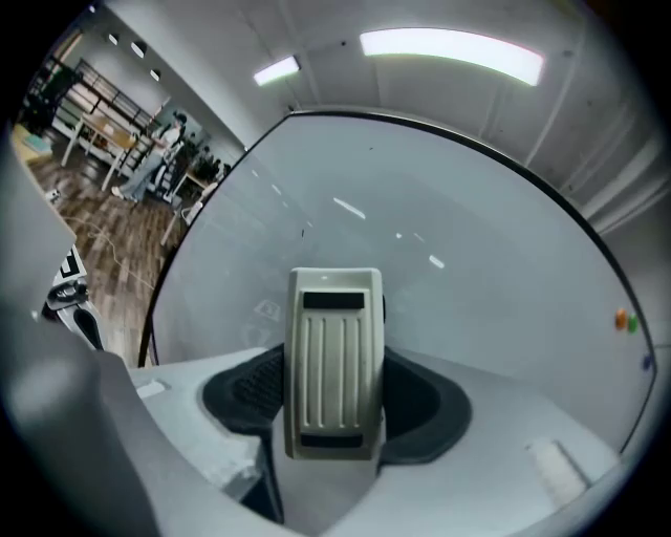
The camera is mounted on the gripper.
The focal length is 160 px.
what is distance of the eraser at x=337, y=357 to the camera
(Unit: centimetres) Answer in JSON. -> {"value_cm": 7.5}
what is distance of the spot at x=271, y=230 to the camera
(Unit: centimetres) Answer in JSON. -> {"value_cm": 22.8}
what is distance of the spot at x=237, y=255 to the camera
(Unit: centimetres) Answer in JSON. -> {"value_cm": 24.3}
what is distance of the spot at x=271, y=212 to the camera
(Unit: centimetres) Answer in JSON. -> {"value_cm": 24.2}
